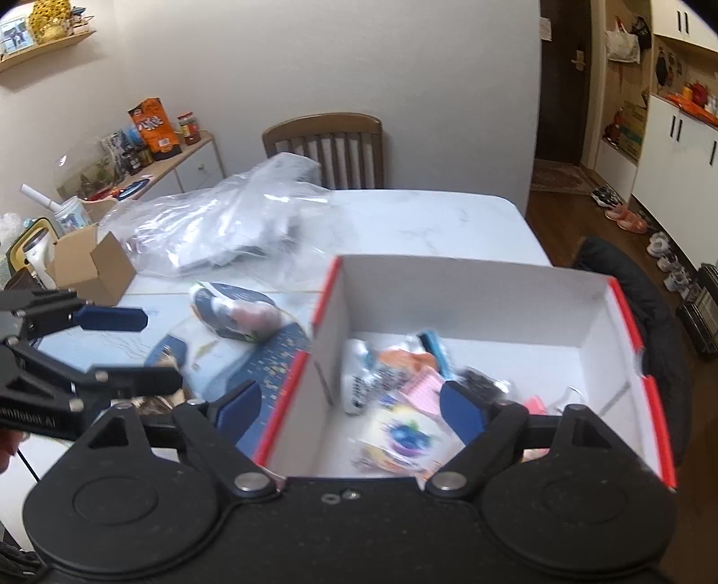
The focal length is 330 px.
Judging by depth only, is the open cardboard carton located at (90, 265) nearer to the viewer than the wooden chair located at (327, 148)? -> Yep.
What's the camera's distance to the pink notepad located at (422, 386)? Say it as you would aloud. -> Thirty centimetres.
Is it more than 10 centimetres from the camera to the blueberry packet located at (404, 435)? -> Yep.
